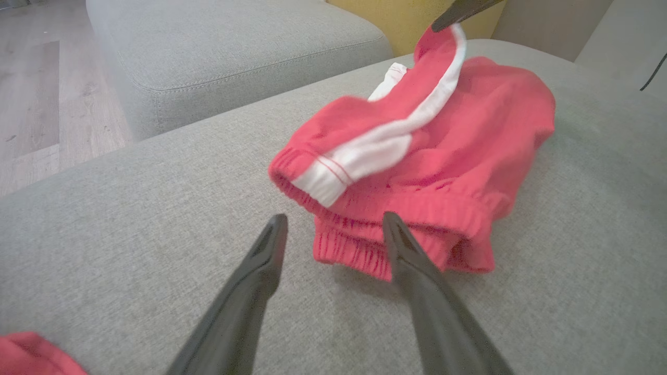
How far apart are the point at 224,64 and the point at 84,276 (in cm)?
38.4

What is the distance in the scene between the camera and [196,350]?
0.056 meters

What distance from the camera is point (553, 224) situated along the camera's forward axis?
16.9 cm

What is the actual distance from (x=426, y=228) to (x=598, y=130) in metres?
0.294

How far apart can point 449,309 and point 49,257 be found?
0.708 feet

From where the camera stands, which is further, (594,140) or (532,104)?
(594,140)

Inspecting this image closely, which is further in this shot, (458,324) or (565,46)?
(565,46)

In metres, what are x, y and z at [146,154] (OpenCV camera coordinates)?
(-0.164, -0.039, 0.218)

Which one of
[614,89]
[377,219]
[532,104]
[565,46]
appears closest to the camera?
[377,219]

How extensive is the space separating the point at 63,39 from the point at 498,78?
227.1 centimetres

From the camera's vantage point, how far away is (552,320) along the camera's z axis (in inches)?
5.11

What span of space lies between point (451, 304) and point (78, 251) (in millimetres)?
201

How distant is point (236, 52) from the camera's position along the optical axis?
0.428 meters

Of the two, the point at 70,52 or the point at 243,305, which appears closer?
the point at 243,305

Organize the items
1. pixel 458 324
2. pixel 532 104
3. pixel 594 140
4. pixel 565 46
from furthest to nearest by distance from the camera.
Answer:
1. pixel 565 46
2. pixel 594 140
3. pixel 532 104
4. pixel 458 324

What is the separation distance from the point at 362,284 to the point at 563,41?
0.867 m

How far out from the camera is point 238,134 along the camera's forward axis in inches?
9.15

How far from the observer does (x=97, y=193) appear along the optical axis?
182mm

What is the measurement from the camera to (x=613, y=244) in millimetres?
163

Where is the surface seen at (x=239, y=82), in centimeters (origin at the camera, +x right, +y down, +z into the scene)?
(-15.6, -19.4, 41.8)

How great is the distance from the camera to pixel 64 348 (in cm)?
11.1

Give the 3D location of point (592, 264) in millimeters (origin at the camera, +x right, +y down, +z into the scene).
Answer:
(163, 41, 152)

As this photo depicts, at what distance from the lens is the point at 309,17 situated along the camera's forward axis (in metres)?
0.532
